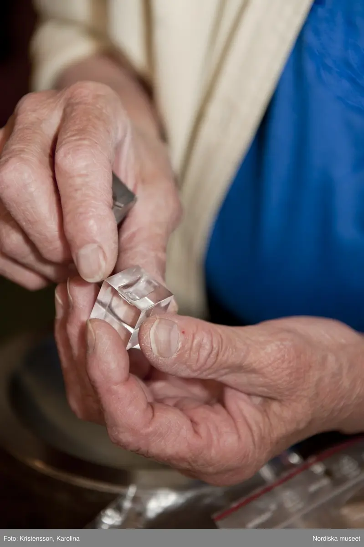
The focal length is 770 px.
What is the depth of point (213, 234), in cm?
42.9
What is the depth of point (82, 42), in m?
0.449
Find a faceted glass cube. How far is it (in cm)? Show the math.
Pixel: (130, 301)
Endpoints: (105, 320), (157, 282)
Apparent size = √((157 - 105)² + (320 - 282)²) = 64 px
True size ≈ 2.6 cm
Depth = focal length × true size / apparent size = 770 × 2.6 / 64 = 31.3 cm
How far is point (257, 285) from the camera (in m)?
0.415
